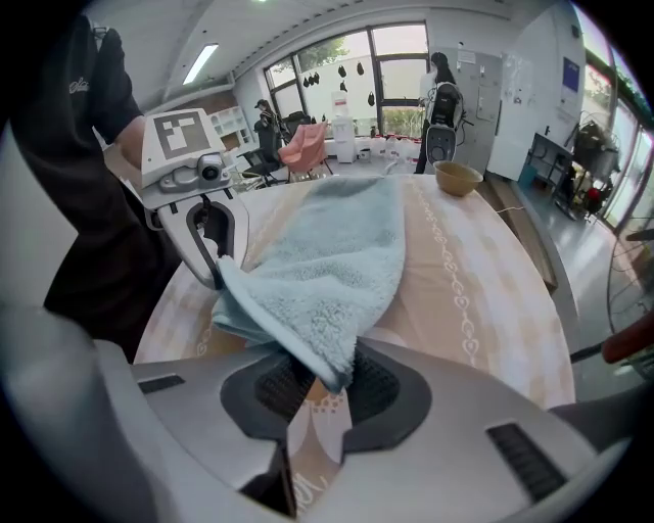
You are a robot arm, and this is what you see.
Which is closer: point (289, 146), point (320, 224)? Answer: Point (320, 224).
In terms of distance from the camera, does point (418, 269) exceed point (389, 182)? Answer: No.
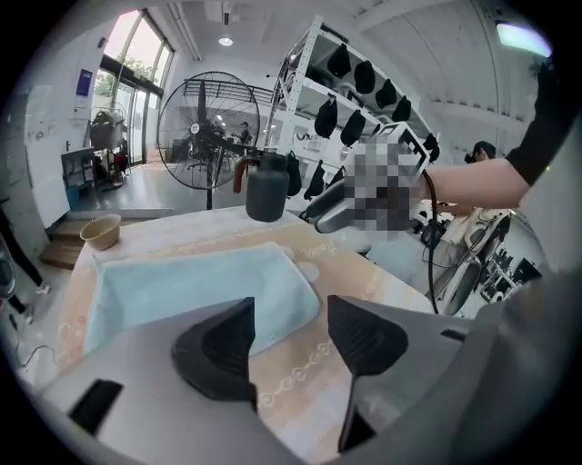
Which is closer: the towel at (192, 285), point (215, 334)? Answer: Point (215, 334).
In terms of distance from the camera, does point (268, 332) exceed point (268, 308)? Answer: No.
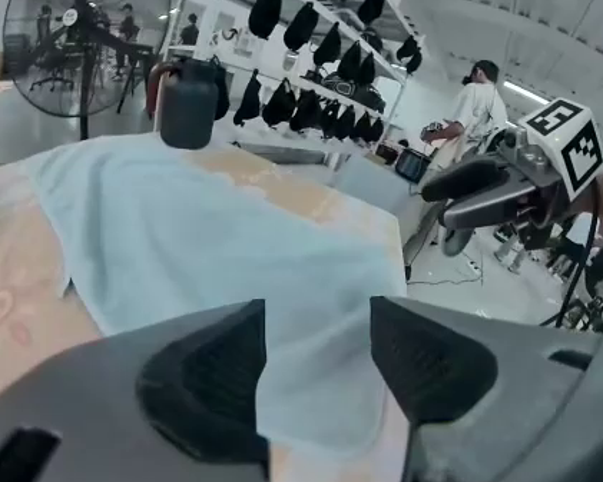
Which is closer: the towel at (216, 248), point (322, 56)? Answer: The towel at (216, 248).
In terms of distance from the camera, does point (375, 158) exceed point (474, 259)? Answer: No.
